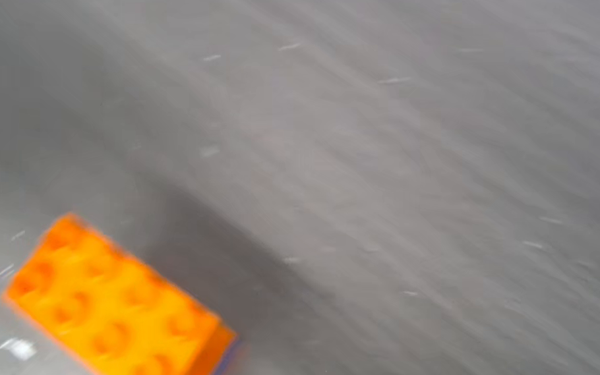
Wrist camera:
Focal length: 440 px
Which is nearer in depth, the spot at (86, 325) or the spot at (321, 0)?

the spot at (86, 325)

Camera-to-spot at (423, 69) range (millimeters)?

approximately 241 millimeters

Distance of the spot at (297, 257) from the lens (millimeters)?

approximately 204 millimeters

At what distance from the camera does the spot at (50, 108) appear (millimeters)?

approximately 247 millimeters

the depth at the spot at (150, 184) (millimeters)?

approximately 224 millimeters

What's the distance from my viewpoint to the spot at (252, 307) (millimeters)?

approximately 195 millimeters

